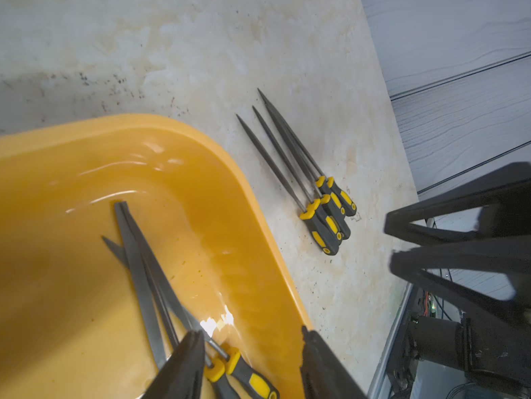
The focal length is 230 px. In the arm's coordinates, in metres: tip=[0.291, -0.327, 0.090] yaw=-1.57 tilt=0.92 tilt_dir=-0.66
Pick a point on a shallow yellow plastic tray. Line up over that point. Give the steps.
Shallow yellow plastic tray: at (29, 325)
Where the gripper would land: (178, 306)
Offset right in the picture ≈ -0.071 m
Offset up in the picture ≈ 0.000 m
Picture right, in the arm's axes = (cos(yaw), sin(yaw)) = (cos(-1.57), sin(-1.57)) = (0.001, -1.000)
Picture up, in the arm's axes = (-sin(yaw), cos(yaw)) = (1.000, 0.001)
Move = offset right * picture right + offset up * picture up = -0.071 * (0.001, -1.000) + 0.000 * (1.000, 0.001) = (0.000, 0.071) m
Target = tip + move = (0.291, -0.327) + (0.000, 0.071) = (0.291, -0.256) m
Length of the move = sqrt(0.000^2 + 0.071^2) = 0.071 m
Lined up before the move (within 0.02 m)? 0.071 >= 0.02, so no
